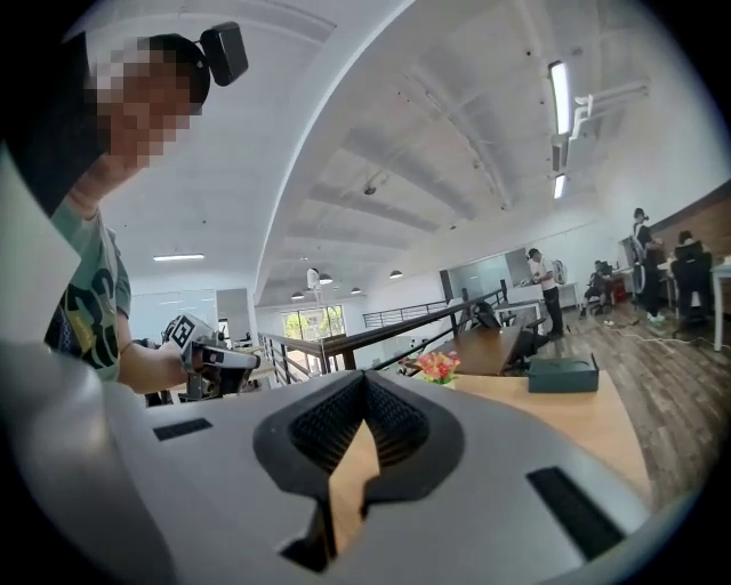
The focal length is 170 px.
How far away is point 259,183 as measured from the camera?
8.399 ft

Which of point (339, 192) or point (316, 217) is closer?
point (339, 192)

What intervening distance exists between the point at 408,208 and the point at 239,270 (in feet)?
16.755

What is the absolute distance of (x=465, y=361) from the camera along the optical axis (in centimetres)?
91.6

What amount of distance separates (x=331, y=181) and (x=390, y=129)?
1.441 m

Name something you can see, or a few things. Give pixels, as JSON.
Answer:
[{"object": "dark green box", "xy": [562, 375]}]

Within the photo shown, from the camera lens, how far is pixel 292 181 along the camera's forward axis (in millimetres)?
1079

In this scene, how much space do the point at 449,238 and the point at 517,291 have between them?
13.455 feet

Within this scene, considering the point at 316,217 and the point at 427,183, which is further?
the point at 316,217

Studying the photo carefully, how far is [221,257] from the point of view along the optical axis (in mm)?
4136

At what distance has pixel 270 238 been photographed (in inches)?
70.81

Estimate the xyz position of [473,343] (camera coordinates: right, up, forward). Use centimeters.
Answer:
(86.4, -43.1, 124.0)

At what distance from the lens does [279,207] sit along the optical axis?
4.359ft

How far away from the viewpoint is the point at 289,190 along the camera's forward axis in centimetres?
116.4

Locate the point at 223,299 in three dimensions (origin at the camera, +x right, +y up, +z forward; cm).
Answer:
(-413.8, -28.3, 416.1)

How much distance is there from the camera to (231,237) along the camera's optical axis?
385.7 cm

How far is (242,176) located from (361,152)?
6.785 ft
